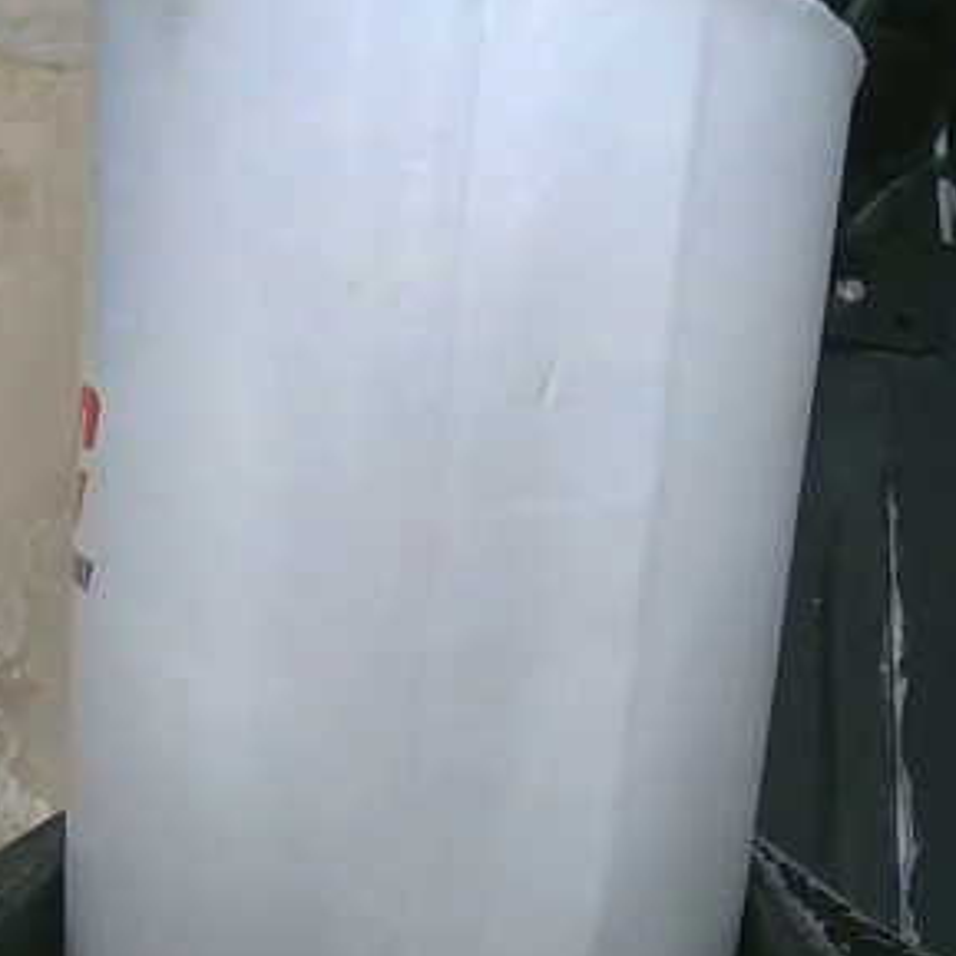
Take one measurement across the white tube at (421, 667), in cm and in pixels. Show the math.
Physical span: about 5.6 cm
Edge pixels: (74, 652), (771, 683)
Span in the image = sqrt((771 - 74)^2 + (683 - 652)^2) = 698 px
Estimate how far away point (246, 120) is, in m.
0.084
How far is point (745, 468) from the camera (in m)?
0.096
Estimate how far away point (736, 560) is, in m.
0.097
